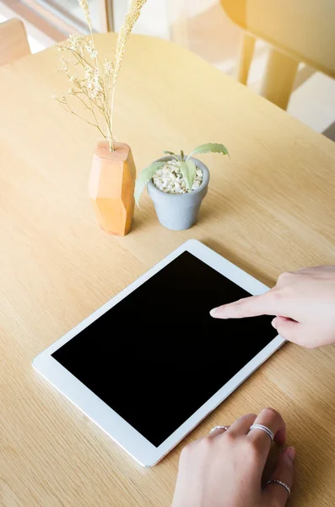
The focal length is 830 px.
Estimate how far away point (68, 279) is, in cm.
88.2
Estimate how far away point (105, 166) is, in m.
0.848
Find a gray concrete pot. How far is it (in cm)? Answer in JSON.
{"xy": [179, 202], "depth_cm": 87.1}
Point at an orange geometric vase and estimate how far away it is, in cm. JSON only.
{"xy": [113, 187], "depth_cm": 86.1}
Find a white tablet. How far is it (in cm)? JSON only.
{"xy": [161, 351], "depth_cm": 81.5}
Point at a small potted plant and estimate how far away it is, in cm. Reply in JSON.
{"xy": [177, 186], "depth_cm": 86.9}
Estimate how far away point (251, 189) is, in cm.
97.3
